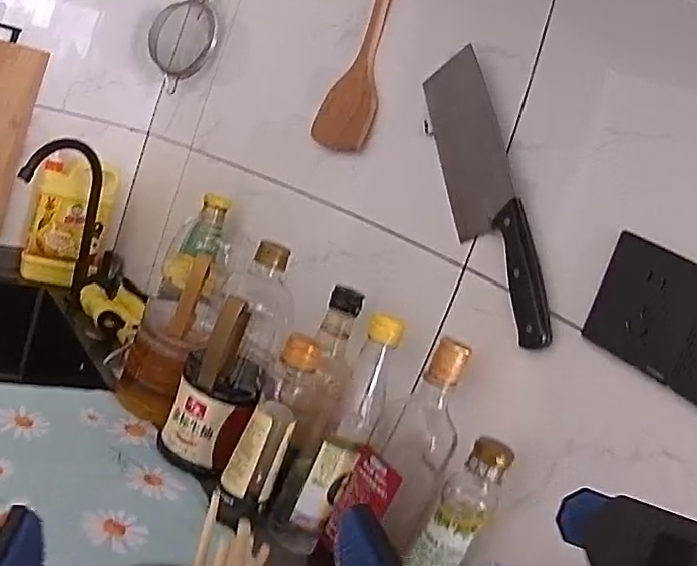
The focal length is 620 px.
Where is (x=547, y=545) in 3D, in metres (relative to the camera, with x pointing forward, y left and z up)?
(0.453, -0.170, -0.201)

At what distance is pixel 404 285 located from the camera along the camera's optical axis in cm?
61.8

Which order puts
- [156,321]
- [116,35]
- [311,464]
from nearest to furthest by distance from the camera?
[311,464] → [156,321] → [116,35]

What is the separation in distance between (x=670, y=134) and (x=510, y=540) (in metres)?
0.349

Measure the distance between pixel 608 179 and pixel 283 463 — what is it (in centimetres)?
39.5

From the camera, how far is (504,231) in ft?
1.701

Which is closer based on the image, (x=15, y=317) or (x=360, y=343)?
(x=360, y=343)

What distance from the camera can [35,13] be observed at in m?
0.919

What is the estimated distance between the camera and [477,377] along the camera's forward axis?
0.535 m

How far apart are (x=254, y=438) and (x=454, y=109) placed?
0.367 meters

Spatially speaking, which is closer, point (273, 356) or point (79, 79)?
point (273, 356)

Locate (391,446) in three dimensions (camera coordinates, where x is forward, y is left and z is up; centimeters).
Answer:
(53.0, -4.1, -14.0)

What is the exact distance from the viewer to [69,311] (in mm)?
950

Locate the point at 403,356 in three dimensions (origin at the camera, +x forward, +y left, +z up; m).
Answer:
(0.601, -0.054, -0.070)

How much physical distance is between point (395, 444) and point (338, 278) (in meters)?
0.221

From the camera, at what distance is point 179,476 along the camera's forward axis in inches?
24.03

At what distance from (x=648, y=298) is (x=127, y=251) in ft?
3.108

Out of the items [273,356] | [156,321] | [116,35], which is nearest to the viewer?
[273,356]

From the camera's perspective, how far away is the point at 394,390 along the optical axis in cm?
59.3

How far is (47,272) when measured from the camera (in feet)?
3.358

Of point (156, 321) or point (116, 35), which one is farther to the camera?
point (116, 35)

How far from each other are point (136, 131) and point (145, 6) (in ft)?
0.818

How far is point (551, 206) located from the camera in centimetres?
50.9
